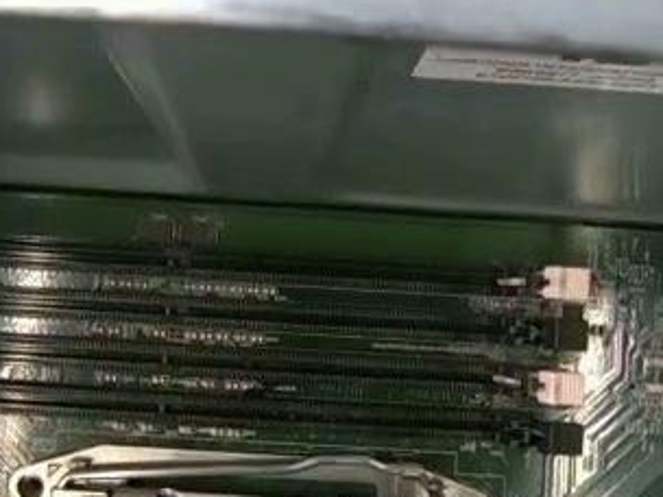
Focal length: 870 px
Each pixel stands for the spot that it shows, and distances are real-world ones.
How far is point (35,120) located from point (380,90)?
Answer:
7 cm.
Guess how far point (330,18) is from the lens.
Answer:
4 cm.
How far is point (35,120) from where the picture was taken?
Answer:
14 cm.
